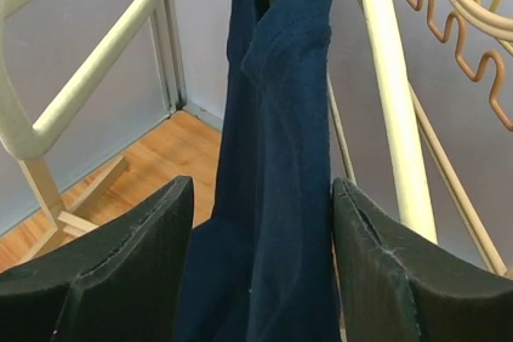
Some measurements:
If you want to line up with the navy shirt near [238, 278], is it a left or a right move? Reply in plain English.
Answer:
It's left for the navy shirt near [238, 278].
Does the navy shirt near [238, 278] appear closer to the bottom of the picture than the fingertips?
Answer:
Yes.
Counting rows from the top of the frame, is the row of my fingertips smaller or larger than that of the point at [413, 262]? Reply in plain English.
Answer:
The row number is smaller for the fingertips.
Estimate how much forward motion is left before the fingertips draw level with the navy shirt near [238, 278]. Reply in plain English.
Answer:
13.9 cm ahead.
